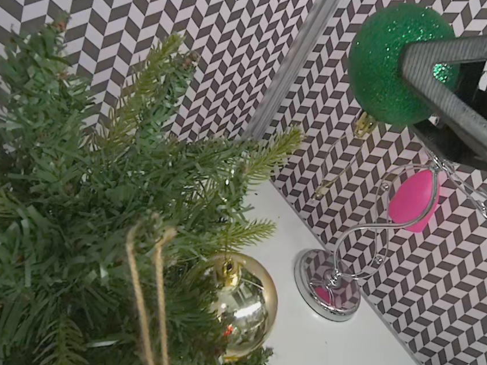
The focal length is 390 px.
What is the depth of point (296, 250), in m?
0.774
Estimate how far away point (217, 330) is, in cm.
18.7
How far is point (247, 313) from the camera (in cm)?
20.0
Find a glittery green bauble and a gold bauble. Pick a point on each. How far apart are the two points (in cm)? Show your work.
Glittery green bauble: pixel (405, 23), depth ≈ 18.2 cm
Gold bauble: pixel (244, 299), depth ≈ 20.0 cm
Gap across the image ≈ 14.9 cm
Depth gap = 20.0 − 18.2 = 1.8 cm
Distance = √(gap across the image² + depth gap²) = √(14.9² + 1.8²) = 15.0 cm
